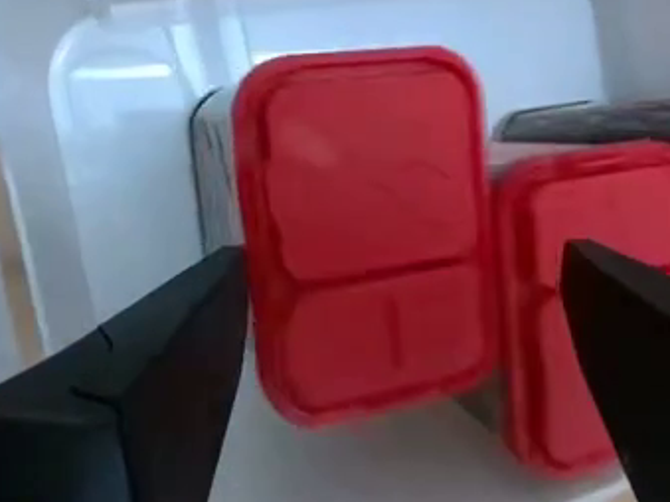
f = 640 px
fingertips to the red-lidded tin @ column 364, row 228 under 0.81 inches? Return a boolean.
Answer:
true
